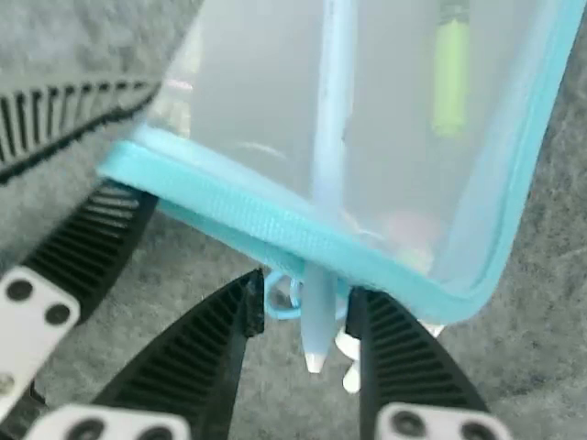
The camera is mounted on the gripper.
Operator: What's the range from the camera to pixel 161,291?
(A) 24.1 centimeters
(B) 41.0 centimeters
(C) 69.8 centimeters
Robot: A
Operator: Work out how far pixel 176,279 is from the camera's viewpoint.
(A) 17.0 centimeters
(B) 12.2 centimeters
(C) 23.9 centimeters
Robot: C
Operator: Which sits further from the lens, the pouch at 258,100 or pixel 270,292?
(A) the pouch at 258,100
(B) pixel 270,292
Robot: B
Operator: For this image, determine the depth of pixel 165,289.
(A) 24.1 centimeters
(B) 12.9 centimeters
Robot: A
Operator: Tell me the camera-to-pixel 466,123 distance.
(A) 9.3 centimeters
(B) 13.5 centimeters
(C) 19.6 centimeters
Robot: C
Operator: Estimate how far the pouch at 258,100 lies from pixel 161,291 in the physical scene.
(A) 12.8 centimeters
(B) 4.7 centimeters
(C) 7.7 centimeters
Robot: A
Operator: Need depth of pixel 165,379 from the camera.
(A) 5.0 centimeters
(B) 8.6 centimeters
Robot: B
